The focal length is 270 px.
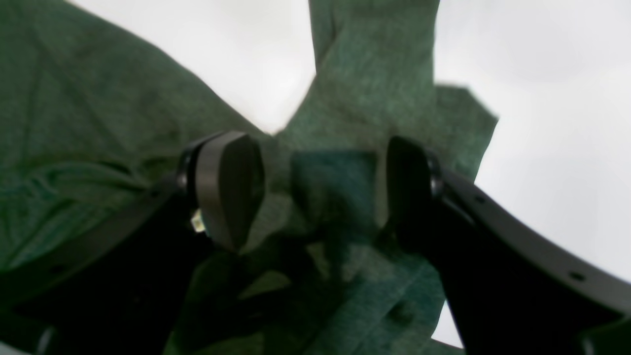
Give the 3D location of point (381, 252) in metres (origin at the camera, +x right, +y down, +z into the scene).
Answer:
(0.027, 0.031, 0.113)

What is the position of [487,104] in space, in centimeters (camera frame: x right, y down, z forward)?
(8.9, -3.8, 14.0)

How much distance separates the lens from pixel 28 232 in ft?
0.40

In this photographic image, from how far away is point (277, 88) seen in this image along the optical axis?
142 millimetres

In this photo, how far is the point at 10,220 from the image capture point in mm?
123

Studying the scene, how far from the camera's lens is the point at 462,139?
0.12 metres

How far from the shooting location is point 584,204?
0.479ft

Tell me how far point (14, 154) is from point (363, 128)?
0.560 ft

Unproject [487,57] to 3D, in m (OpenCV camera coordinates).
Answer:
(0.087, -0.061, 0.137)

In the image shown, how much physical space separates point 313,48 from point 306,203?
0.08m

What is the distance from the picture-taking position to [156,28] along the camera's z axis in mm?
140

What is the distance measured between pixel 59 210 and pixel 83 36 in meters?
0.08

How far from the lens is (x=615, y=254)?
149 millimetres

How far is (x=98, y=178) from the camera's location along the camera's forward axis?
0.12 metres

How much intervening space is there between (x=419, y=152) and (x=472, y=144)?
0.184ft

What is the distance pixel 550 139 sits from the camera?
0.465 feet

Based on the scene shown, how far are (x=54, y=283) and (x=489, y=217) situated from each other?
88 millimetres

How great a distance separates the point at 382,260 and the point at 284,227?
0.04 m
